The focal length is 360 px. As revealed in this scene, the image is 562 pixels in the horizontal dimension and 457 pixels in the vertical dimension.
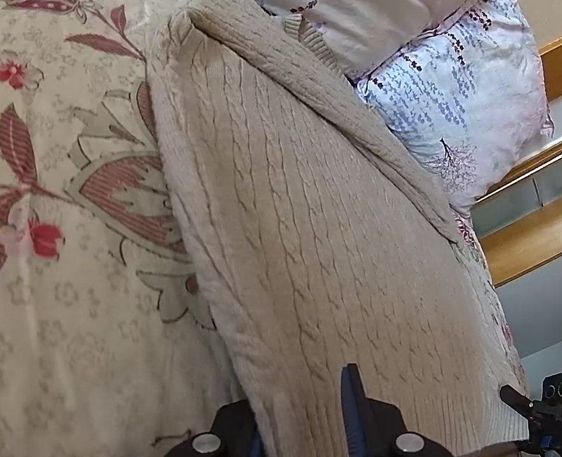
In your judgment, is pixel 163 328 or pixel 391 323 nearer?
pixel 163 328

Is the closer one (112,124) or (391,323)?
(112,124)

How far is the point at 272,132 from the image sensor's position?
0.694 feet

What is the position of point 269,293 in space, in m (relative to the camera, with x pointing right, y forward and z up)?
(-0.005, 0.134, -0.024)

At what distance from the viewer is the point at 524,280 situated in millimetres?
1628

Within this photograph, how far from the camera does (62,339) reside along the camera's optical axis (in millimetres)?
78

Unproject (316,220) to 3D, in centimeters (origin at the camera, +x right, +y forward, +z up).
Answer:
(1.9, 19.4, 0.4)

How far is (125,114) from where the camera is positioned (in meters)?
0.140

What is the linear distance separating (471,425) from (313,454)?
0.670 ft

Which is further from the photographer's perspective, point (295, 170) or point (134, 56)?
point (295, 170)

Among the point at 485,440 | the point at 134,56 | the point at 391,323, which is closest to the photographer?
the point at 134,56

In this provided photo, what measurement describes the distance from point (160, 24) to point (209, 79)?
0.048 m

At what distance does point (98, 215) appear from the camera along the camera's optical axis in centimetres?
10.7

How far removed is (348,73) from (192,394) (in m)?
0.479

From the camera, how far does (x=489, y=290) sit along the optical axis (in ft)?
2.036

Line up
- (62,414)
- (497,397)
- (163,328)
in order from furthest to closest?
(497,397)
(163,328)
(62,414)

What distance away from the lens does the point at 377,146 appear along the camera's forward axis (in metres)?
0.341

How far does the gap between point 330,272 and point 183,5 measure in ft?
0.620

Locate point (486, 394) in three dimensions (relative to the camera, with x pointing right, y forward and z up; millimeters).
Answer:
(203, 283, -158)

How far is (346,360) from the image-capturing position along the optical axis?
151mm

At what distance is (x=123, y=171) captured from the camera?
0.407ft

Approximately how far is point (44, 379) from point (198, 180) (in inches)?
3.40

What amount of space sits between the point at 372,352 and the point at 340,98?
0.812ft
